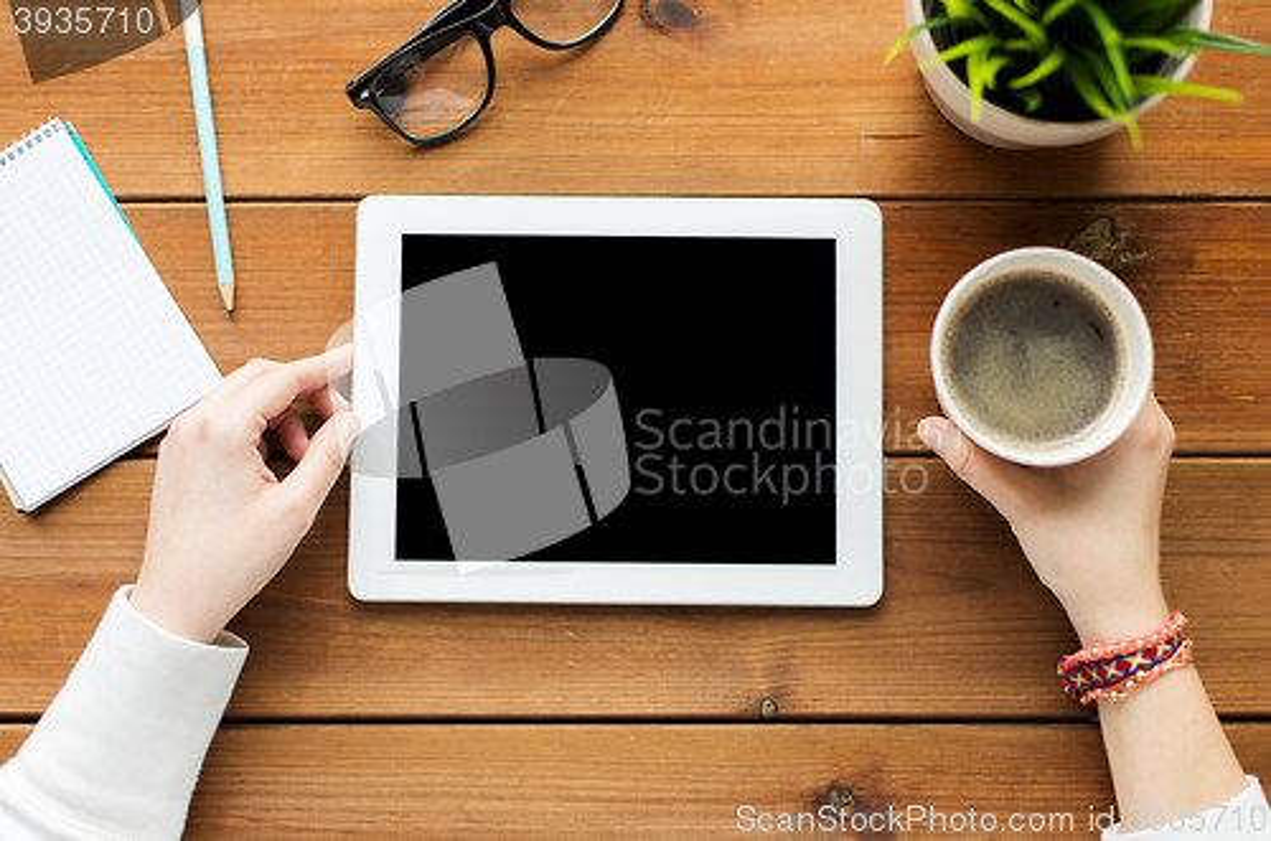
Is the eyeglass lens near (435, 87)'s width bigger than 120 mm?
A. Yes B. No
B.
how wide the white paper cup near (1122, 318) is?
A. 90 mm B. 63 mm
A.
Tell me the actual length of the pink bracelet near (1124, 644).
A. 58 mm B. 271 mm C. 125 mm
A.
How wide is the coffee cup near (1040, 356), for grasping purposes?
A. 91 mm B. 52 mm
A.
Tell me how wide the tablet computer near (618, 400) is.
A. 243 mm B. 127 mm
A.
